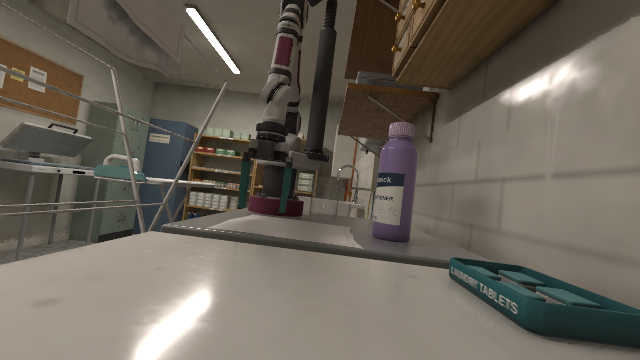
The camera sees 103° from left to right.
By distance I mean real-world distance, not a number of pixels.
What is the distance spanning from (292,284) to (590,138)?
0.435 meters

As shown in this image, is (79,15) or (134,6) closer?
(79,15)

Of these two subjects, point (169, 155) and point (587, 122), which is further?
point (169, 155)

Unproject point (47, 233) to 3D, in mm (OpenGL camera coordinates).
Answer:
(-3019, -593, -2855)

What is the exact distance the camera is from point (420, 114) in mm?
1056

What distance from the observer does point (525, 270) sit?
0.986 feet

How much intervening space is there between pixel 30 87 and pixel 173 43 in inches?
126.82

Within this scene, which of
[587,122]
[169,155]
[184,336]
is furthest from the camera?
[169,155]

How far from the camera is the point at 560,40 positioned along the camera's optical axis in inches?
16.40

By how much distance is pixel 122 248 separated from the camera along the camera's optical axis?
0.269m

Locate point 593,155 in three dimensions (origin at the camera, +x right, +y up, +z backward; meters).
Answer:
(0.363, 0.033, -0.342)

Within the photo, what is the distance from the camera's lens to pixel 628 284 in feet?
0.942

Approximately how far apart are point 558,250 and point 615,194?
0.353ft

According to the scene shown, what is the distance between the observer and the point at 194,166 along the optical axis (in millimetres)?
3841

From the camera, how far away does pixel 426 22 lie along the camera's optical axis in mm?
542

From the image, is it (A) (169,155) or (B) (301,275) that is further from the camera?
(A) (169,155)

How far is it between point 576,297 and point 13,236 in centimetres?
402.3

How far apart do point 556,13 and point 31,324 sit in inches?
28.02

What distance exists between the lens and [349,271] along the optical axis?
286mm

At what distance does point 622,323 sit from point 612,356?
28 mm

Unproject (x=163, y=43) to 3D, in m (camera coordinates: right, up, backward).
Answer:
(-0.341, 0.298, -0.562)

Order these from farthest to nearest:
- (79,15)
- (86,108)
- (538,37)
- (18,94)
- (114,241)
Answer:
(86,108) > (18,94) > (538,37) > (79,15) > (114,241)

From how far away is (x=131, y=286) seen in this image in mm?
185
